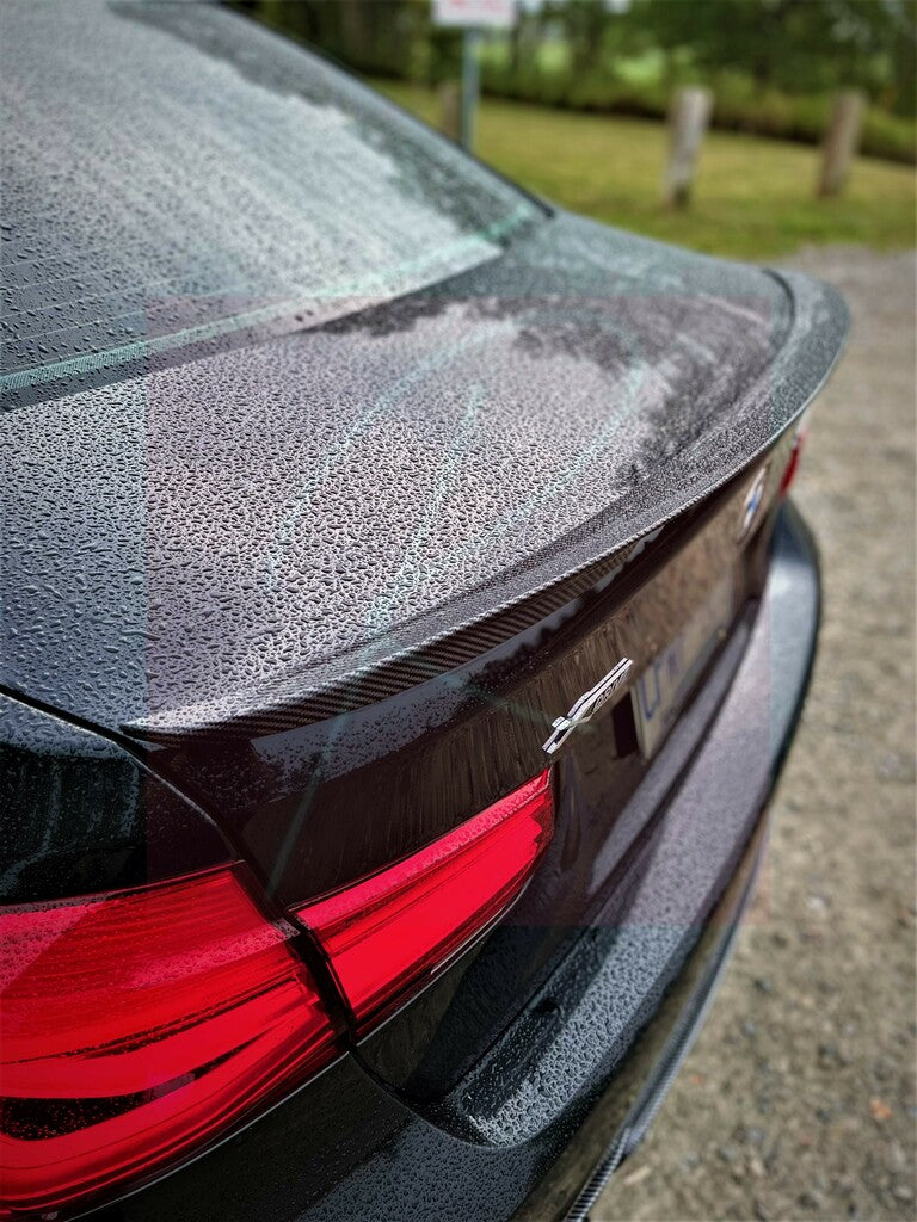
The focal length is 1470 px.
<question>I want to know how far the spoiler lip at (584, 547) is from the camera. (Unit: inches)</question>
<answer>Around 51.9 inches</answer>
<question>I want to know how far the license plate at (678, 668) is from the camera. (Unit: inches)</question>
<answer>Around 66.4 inches</answer>
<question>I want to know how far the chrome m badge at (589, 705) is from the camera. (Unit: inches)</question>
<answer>Around 52.7 inches</answer>
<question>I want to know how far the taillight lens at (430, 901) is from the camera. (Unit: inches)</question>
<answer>Around 49.3 inches</answer>
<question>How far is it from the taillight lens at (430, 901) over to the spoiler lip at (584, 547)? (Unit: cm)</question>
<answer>Around 34.2 centimeters</answer>
